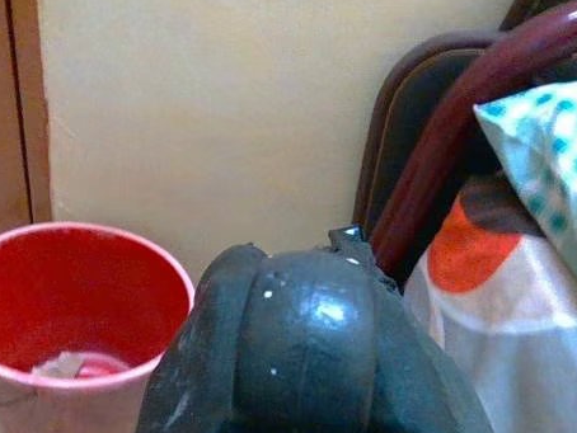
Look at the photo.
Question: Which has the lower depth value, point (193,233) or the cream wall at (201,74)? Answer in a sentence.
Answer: The nearer one is the cream wall at (201,74).

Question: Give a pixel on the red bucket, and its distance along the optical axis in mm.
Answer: (69,329), 771 millimeters

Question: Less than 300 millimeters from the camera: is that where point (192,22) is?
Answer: No

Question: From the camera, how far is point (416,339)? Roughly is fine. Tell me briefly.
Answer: Roughly 67 millimeters from the viewpoint.

